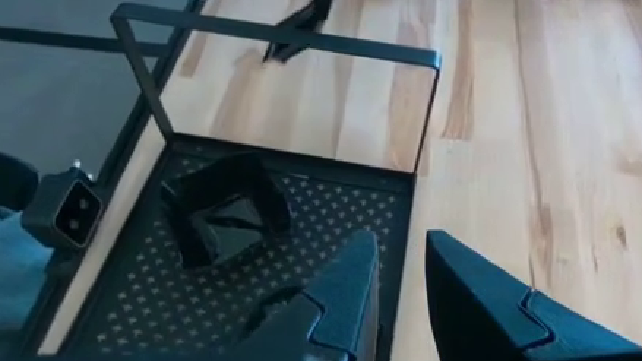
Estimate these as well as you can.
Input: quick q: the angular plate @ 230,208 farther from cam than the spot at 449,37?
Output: no
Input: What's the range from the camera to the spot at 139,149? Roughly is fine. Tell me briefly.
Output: From the lens, the spot at 139,149 is about 46 cm away.
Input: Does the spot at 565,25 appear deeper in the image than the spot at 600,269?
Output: yes
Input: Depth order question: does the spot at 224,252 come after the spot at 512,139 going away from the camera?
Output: no
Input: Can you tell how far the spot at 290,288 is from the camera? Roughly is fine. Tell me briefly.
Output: The camera sees the spot at 290,288 at a depth of 37 cm.
